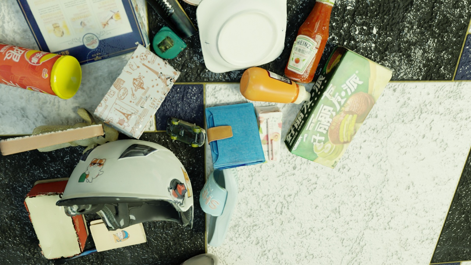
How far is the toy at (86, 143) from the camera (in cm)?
66.3
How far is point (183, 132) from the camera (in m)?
0.669
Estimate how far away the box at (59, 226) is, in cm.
73.0
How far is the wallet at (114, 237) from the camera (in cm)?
79.3
